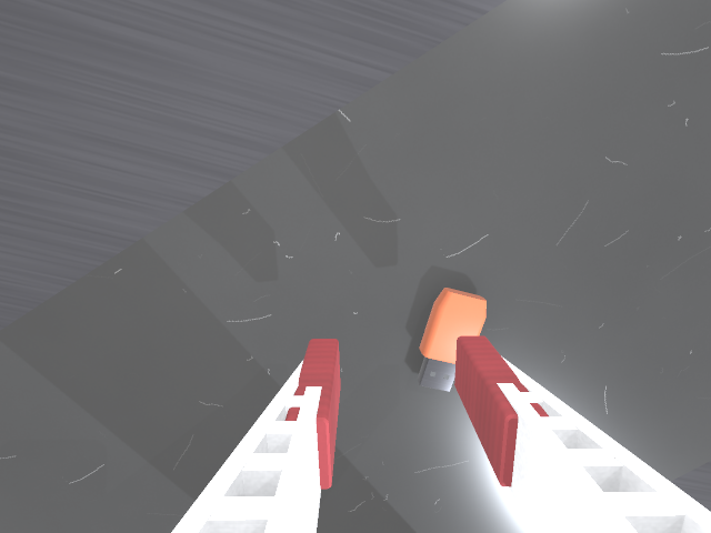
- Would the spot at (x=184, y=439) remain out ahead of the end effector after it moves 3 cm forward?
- no
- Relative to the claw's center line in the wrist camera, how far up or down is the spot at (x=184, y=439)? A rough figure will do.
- Jog 4 cm down.
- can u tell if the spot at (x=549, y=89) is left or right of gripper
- Right!
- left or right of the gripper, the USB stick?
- That's right.
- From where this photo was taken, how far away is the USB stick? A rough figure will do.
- Somewhere near 12 cm.
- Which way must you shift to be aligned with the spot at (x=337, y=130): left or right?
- The spot at (x=337, y=130)? left.
